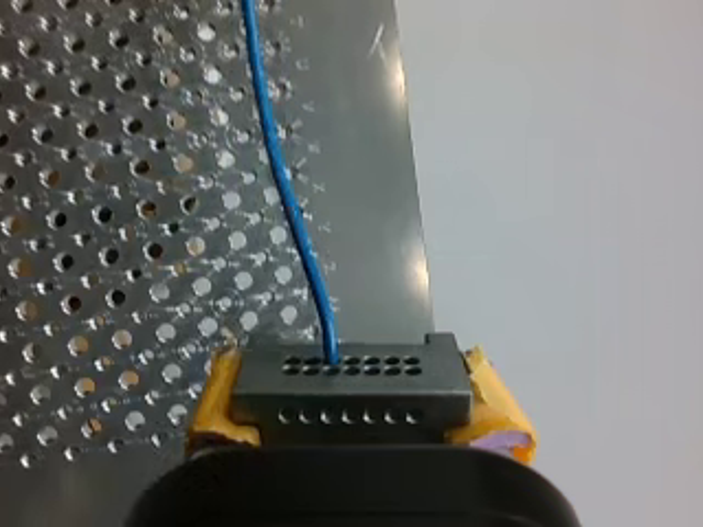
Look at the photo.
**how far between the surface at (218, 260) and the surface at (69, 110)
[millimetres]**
Around 96 millimetres.

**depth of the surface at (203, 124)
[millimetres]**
Roughly 315 millimetres from the viewpoint.

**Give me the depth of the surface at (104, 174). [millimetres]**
I'd estimate 310 millimetres.

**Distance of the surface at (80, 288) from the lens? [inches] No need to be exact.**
Its depth is about 12 inches.

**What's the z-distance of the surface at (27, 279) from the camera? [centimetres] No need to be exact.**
It's 30 centimetres away.

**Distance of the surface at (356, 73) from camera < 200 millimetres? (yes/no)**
no

